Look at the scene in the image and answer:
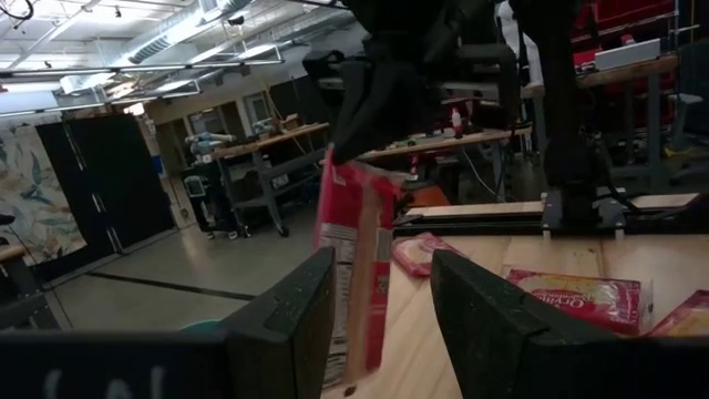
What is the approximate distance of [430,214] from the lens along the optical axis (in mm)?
908

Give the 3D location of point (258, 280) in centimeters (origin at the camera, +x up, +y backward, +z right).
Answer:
(-70.6, -325.5, -89.1)

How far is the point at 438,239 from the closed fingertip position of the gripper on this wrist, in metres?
0.643

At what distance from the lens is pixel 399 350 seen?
0.466 meters

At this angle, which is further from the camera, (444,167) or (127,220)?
(127,220)

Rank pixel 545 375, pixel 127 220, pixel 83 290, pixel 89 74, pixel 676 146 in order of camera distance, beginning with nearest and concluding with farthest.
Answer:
1. pixel 545 375
2. pixel 676 146
3. pixel 83 290
4. pixel 127 220
5. pixel 89 74

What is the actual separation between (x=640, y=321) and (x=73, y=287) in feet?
17.505

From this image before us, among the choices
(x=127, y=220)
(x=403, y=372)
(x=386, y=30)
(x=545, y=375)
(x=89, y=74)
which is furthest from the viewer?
(x=89, y=74)

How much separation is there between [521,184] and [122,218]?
4917mm

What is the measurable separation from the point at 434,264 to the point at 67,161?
5.539 metres

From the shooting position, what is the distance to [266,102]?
5577 mm

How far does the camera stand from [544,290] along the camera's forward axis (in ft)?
1.606

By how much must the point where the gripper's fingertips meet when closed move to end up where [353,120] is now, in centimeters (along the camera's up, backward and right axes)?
(7.9, -15.1, -1.2)

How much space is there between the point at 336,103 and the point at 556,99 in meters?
0.410

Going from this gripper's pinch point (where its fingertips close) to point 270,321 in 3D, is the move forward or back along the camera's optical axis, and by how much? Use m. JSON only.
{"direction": "back", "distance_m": 0.047}

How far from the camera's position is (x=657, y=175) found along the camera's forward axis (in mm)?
2504

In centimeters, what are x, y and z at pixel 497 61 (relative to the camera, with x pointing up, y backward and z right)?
(8.5, -21.5, 8.5)

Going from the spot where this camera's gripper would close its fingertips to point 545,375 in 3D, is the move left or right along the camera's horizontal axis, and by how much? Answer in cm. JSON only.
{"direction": "right", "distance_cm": 1.9}

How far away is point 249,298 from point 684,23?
4.591m

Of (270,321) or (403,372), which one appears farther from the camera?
(403,372)

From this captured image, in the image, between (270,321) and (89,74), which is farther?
(89,74)

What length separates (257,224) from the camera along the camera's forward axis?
190.05 inches

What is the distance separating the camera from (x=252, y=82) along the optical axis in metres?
5.661

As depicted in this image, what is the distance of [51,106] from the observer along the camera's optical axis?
5.177 meters

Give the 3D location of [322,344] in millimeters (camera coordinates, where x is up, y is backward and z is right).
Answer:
(-32, -82, -8)

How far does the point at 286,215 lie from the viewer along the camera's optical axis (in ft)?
16.732

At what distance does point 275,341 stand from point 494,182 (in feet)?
12.091
